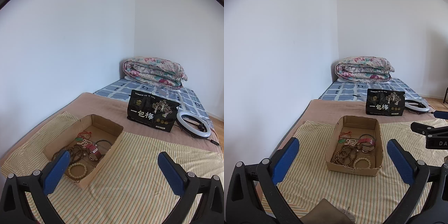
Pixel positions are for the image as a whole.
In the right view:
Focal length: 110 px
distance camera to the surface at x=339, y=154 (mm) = 373
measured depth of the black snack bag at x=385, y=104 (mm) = 572
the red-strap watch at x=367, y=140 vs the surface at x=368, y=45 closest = red-strap watch at x=367, y=140
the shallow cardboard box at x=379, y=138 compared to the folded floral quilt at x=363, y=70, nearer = shallow cardboard box
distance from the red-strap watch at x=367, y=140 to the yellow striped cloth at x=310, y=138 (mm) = 245
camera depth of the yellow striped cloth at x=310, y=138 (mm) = 460
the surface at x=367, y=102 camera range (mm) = 590
